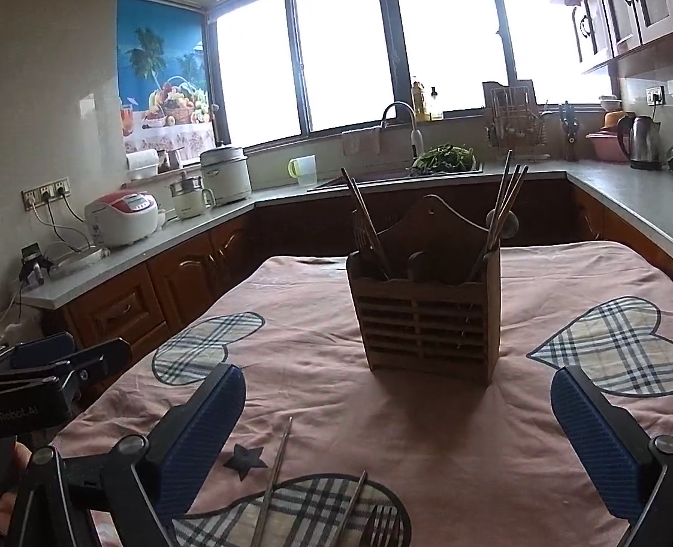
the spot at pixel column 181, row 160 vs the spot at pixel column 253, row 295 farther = spot at pixel column 181, row 160
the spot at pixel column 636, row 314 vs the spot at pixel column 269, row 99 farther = spot at pixel column 269, row 99
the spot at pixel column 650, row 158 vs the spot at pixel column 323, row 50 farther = spot at pixel column 323, row 50
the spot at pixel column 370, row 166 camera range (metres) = 2.03
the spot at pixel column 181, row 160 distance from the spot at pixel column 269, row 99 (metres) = 0.74
